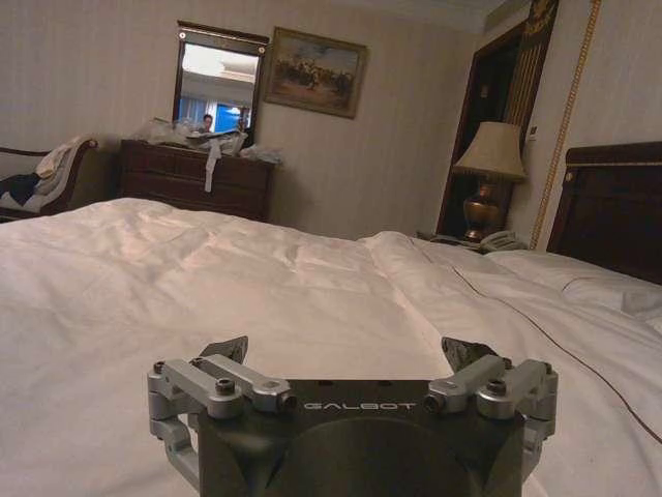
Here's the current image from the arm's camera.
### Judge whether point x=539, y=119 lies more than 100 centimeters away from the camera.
yep

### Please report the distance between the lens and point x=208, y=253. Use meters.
1.111 meters

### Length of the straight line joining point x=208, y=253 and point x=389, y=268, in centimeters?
53.2 centimeters

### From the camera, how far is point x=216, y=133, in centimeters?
327.3 centimeters

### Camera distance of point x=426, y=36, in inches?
141.4 inches

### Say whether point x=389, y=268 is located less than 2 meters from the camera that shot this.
yep

